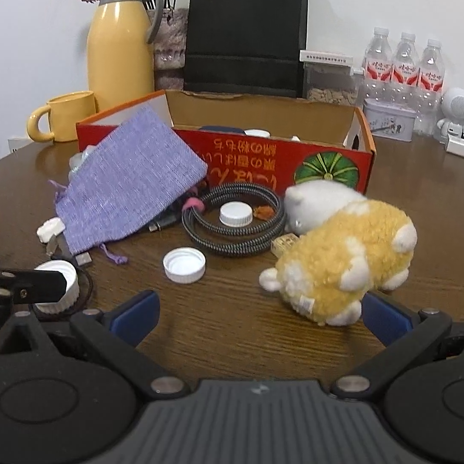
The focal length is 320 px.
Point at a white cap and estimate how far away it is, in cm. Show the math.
Position in the image: (183, 263)
Edges: (163, 265), (205, 265)
Apparent size = 205 − 163 = 42 px
Actual size ≈ 3.0 cm
Depth = focal length × actual size ÷ apparent size = 320 × 3.0 ÷ 42 = 22.9 cm
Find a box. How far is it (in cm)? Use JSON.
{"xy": [337, 148], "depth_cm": 26.9}
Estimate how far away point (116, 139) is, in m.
0.27
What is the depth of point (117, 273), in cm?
21.7
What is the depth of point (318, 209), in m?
0.23
